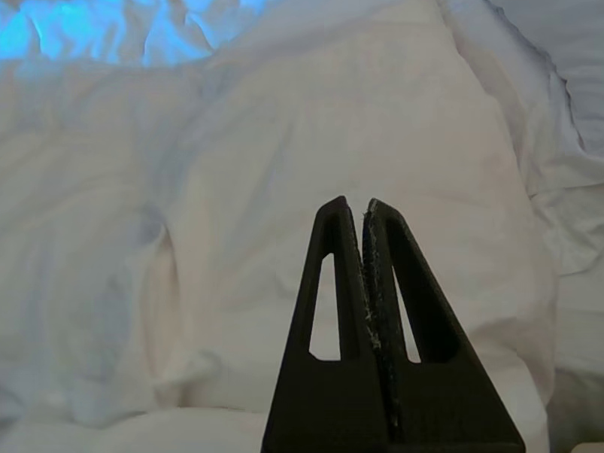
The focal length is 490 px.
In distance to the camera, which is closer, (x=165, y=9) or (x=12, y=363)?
(x=12, y=363)

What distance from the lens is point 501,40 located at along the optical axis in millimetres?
655

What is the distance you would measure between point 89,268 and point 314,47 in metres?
0.353

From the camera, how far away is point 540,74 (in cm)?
57.7

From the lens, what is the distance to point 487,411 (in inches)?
2.86

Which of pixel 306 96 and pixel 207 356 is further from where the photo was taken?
pixel 306 96

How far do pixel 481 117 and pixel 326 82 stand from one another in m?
0.162

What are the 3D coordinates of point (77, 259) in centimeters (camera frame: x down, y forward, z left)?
(3.0, 44.0, 20.0)

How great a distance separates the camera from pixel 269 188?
41.0 centimetres

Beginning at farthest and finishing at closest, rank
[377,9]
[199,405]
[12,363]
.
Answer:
1. [377,9]
2. [12,363]
3. [199,405]

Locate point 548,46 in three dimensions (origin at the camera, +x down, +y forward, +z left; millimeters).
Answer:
(-217, 572, -298)

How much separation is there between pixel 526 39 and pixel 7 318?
0.674 meters

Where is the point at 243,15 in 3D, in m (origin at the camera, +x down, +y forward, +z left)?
(-0.378, 0.882, 0.104)

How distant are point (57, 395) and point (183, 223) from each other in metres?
0.162

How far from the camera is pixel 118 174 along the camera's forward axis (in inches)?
20.26

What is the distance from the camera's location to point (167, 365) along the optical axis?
13.60 inches

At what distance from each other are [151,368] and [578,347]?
368mm

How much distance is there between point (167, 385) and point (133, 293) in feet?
0.251

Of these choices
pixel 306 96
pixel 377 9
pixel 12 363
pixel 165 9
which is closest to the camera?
pixel 12 363

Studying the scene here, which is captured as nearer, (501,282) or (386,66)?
(501,282)

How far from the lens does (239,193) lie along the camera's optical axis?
41.4 cm

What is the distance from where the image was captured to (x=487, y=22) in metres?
0.709

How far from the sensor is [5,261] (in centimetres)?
44.0
